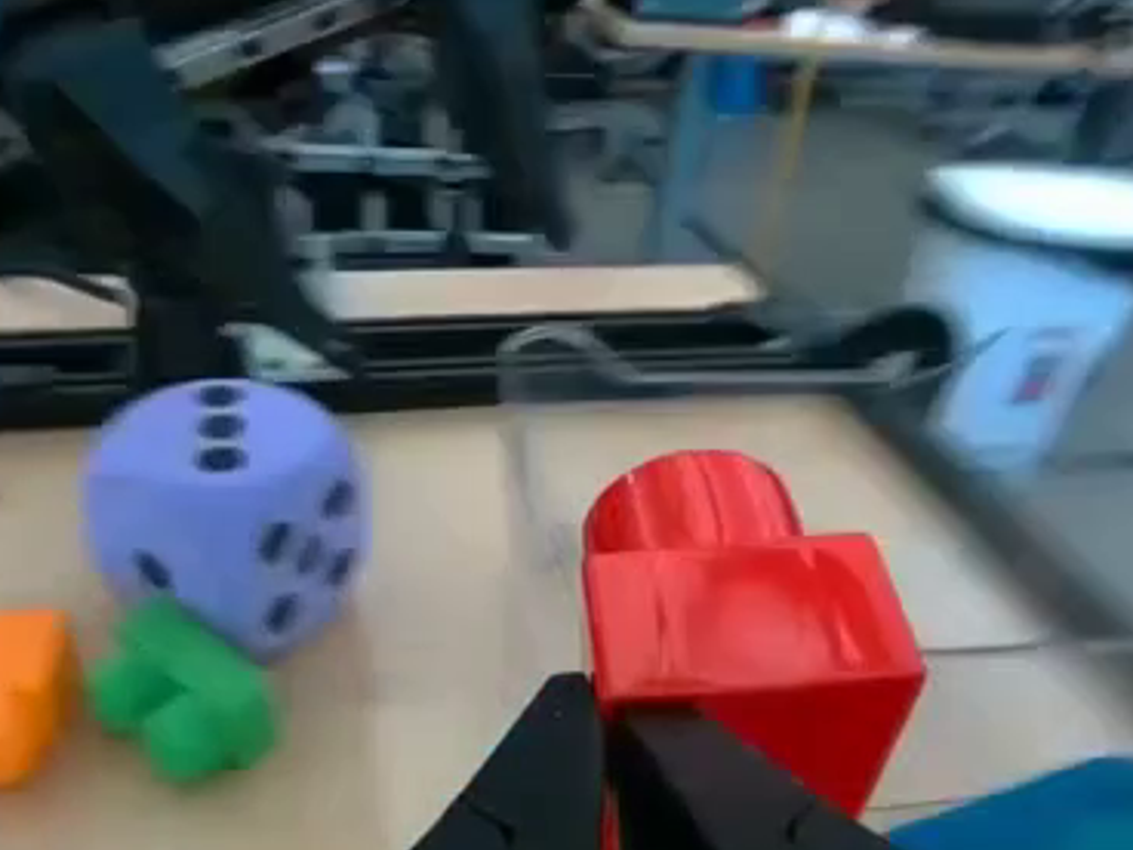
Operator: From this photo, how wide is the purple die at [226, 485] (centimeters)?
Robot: Roughly 10.3 centimeters.
